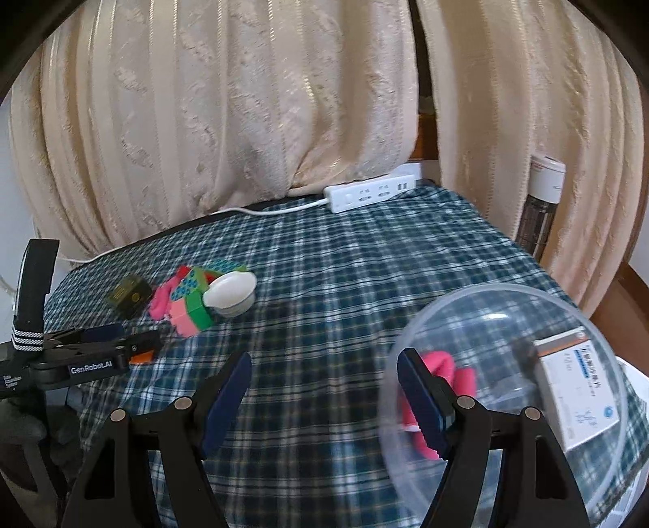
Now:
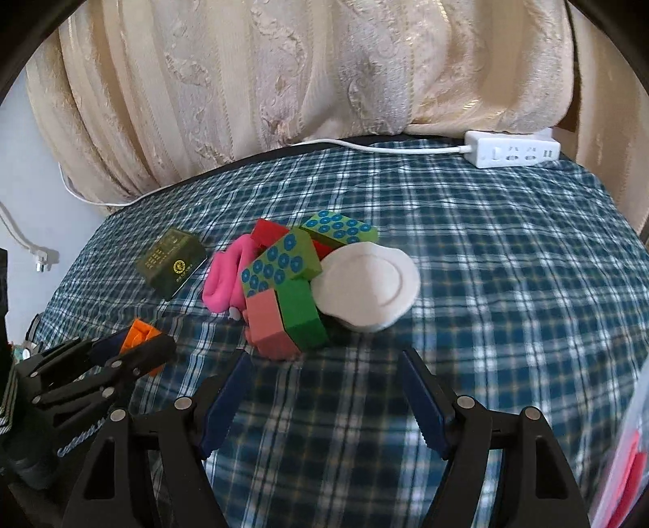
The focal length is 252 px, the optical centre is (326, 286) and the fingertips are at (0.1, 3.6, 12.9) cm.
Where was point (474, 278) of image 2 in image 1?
[299, 282]
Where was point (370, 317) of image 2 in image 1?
[226, 304]
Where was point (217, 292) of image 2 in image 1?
[157, 307]
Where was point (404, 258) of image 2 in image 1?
[251, 276]
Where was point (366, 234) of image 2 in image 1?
[237, 268]
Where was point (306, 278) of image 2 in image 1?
[200, 291]
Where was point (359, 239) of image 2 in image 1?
[232, 271]
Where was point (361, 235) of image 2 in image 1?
[234, 269]
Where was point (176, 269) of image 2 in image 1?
[133, 299]
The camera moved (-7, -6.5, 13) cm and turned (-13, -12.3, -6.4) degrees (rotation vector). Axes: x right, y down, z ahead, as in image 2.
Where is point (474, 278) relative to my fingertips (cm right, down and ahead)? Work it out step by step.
Match in image 1: (299, 282)
Lens distortion: too large to triangulate
Depth ≈ 15.6 cm
Right of the camera ≈ 10.5 cm
Down from the camera ≈ -0.5 cm
Offset = (right, down, depth) - fingertips = (10.5, -0.5, 15.6) - (0.1, 3.6, 12.9) = (10.4, -4.1, 2.7) cm
If I closed now, would that point be between the fingertips? no
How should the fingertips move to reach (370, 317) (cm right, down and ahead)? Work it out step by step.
Match in image 1: (226, 304)
Lens distortion: too large to triangulate
Depth ≈ 13.7 cm
Right of the camera = (x - centre x) · depth / focal length = (370 - 326) · 13.7 / 252 = 2.4 cm
Down from the camera = (y - centre y) · depth / focal length = (317 - 286) · 13.7 / 252 = 1.7 cm
Offset = (right, down, depth) - fingertips = (2.4, 1.7, 13.7) - (0.1, 3.6, 12.9) = (2.3, -1.9, 0.8) cm
If I closed now, would that point be between the fingertips? maybe
